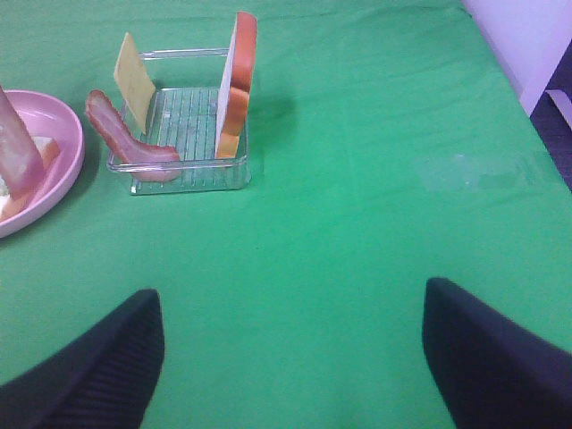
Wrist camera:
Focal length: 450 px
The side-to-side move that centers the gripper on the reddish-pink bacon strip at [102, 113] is 0.16 m left.
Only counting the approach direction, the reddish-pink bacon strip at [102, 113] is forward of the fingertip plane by 0.32 m.
